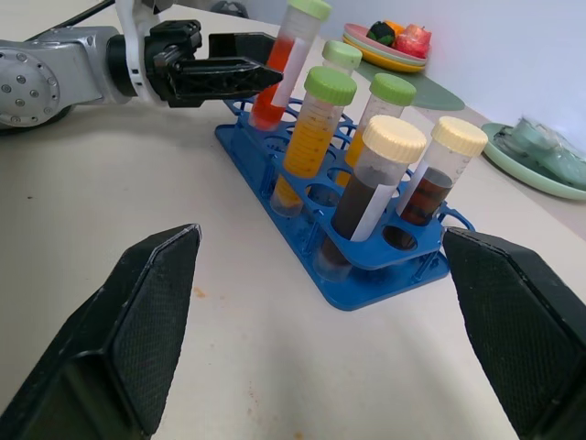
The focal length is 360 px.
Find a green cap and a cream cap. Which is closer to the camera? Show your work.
Green cap: pixel (328, 84), depth ≈ 24.1 cm
Cream cap: pixel (389, 137), depth ≈ 19.7 cm
Compare the depths: 19.7 < 24.1
Answer: cream cap
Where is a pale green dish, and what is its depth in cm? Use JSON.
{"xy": [509, 165], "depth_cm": 50.7}
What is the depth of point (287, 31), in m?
0.28
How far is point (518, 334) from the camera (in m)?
0.07
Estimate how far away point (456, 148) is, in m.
0.23
